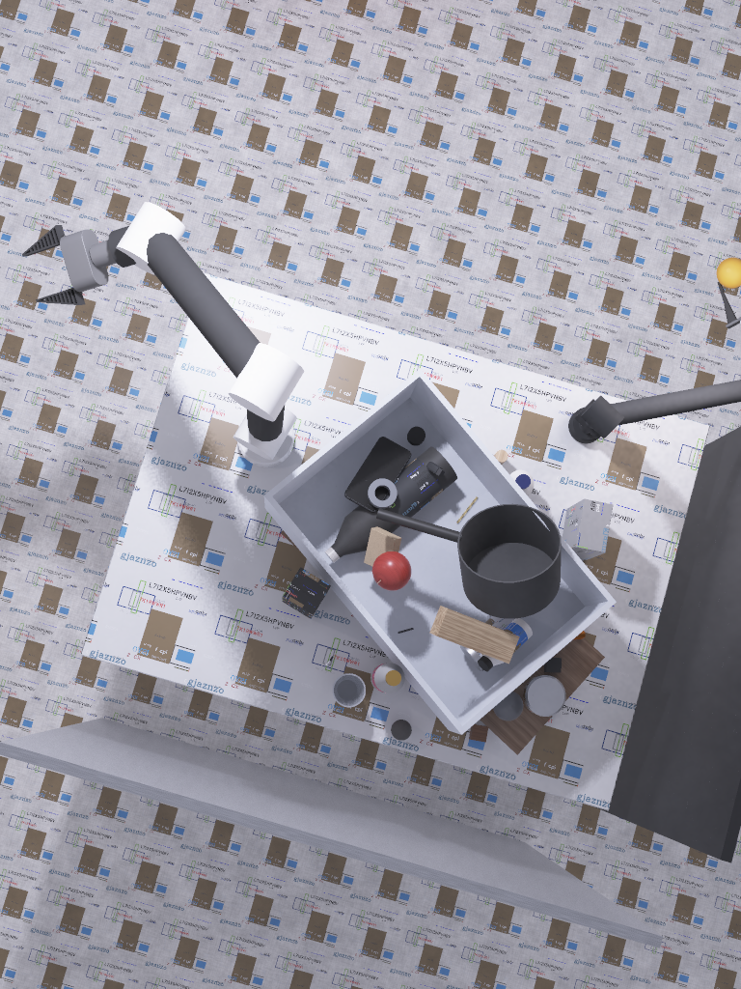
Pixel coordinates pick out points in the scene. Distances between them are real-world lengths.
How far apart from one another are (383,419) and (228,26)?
156.3 cm

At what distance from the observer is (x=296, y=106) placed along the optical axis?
4018 mm

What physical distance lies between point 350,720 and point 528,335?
1426 millimetres

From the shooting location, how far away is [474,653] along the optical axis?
294.2 centimetres

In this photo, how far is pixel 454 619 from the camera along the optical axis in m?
2.790

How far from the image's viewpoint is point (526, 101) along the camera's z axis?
4061 mm

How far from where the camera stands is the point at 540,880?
281.2 centimetres

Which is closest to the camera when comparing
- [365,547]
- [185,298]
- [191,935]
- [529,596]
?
[185,298]

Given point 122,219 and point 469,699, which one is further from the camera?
point 122,219

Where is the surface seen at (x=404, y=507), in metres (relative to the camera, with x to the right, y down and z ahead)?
(0.070, 0.027, 2.960)

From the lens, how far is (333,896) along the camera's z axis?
3.757m

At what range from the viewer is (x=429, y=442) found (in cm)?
306.4

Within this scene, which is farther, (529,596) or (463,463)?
(463,463)

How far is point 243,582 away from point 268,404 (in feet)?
2.300

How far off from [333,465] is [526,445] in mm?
415

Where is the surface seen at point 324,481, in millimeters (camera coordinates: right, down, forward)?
(-97, -27, 3040)

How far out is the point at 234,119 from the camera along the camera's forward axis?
13.131 ft
